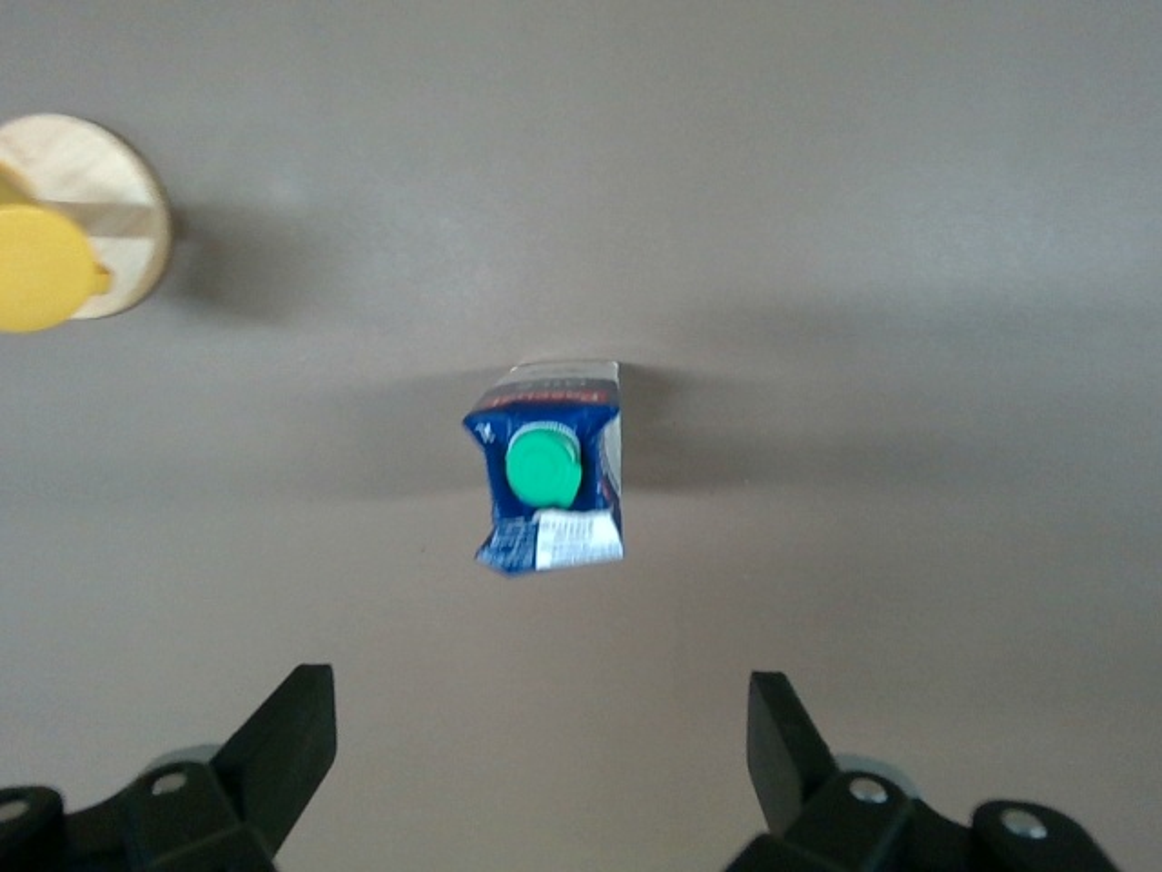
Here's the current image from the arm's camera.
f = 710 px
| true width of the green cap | 32 mm. |
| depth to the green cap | 301 mm. |
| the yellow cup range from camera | 349 mm. |
